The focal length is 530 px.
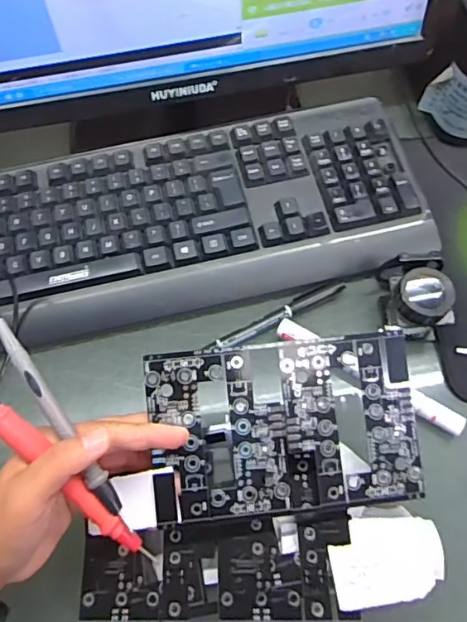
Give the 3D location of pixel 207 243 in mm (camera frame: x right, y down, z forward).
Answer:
(-21, -55, 426)

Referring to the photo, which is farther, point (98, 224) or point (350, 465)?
point (98, 224)

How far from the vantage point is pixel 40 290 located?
0.404 m

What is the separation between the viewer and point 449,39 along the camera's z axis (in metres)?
0.436

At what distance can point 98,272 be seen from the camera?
0.416 meters

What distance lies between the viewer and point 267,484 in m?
0.337

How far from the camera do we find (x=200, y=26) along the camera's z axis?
395mm

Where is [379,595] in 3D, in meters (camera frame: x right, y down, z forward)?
(0.084, 0.163, 0.329)

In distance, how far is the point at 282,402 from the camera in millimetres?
339

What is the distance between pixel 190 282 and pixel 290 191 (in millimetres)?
114

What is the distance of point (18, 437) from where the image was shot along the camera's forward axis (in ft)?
0.970

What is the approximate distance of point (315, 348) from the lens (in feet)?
1.125

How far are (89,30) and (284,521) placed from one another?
0.378 m

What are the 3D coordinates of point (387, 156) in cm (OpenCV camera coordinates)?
(13.4, -13.6, 46.4)

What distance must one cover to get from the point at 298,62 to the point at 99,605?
42.4 centimetres

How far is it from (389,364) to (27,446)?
8.77 inches

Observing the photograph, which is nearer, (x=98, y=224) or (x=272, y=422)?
(x=272, y=422)

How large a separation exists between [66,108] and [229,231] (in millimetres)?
189

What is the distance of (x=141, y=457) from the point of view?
1.132 ft

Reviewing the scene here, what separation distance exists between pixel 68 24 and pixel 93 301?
0.211 meters
